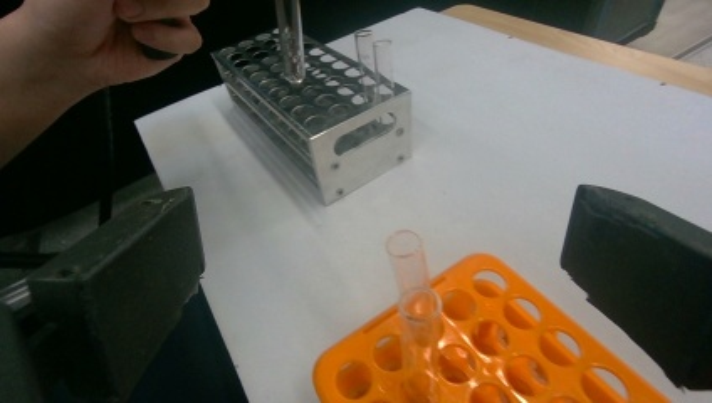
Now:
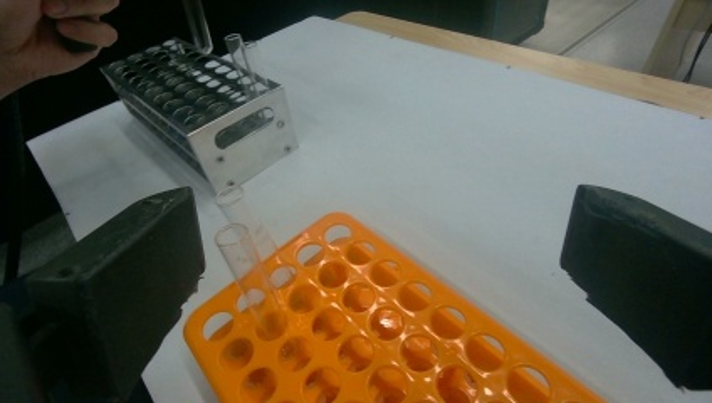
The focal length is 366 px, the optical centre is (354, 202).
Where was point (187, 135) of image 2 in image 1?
[308, 138]
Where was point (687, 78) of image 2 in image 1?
out of view
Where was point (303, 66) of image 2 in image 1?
[410, 63]
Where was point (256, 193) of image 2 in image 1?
[366, 206]
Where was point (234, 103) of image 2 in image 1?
[355, 106]
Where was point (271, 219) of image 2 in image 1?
[384, 238]
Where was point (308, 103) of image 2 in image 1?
[418, 106]
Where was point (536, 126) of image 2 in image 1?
[710, 164]
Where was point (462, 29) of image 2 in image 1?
[560, 27]
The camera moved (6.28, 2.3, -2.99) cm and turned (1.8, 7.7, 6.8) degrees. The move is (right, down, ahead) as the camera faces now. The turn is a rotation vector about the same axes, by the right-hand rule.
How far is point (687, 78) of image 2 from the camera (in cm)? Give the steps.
Match in image 1: out of view, so can't triangulate
Depth ≈ 124.3 cm
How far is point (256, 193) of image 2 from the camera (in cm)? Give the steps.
Match in image 1: (366, 206)
Lens distortion: small
With the camera's turn undone = (366, 206) rotated by (-1.8, -7.7, -6.8) degrees = (318, 219)
Disparity in x = 318 - 256 = 62 px
Pixels from centre = 318 - 354 = -36 px
Depth = (focal length · move right - pixels from centre · move ahead) / disparity = (366 · 6.28 - (-36) · (-2.99)) / 62 = (2298.48 - 107.64) / 62 = 2190.84 / 62 = 35.3 cm
